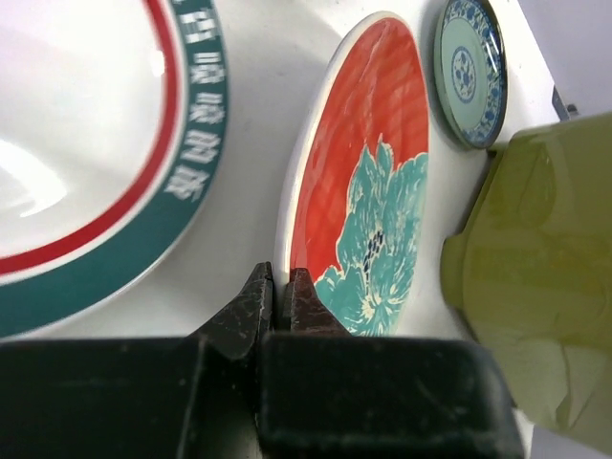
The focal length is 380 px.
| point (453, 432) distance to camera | 3 centimeters |
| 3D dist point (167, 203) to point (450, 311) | 31 centimeters |
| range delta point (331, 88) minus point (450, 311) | -24 centimeters |
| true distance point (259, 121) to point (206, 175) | 6 centimeters |
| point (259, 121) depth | 21 centimeters |
